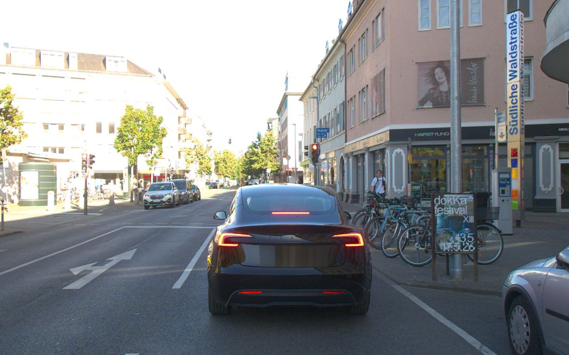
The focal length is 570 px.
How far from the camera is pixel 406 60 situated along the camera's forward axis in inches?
1078

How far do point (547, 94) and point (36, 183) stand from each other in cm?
2963

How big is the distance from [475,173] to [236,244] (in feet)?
75.2

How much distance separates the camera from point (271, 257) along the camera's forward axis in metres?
5.60

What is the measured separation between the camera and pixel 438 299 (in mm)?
7366

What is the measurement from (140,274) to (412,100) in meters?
20.7

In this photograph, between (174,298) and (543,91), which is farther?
(543,91)

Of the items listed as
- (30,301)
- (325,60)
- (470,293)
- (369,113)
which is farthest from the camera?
(325,60)

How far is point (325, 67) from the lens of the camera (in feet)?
162

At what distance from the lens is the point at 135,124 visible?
43.1 meters

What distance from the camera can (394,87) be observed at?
27.5 meters

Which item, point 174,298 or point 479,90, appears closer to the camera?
point 174,298

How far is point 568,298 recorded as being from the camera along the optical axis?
4.21m

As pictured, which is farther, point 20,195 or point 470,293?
point 20,195

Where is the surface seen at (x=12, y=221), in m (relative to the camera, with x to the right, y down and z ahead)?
(-11.13, 1.71, 22.88)

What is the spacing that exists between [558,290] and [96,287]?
6059 millimetres

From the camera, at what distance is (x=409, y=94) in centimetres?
2735

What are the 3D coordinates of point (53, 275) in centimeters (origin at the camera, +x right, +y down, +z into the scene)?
(-381, 154, 923)

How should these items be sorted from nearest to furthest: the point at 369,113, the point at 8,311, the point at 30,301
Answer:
the point at 8,311 → the point at 30,301 → the point at 369,113

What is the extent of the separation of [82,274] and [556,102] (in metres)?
22.9

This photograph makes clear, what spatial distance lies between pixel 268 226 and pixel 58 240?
1126 centimetres

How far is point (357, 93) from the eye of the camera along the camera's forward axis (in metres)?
35.8

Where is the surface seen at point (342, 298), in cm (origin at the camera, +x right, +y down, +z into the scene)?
(59, 116, 570)
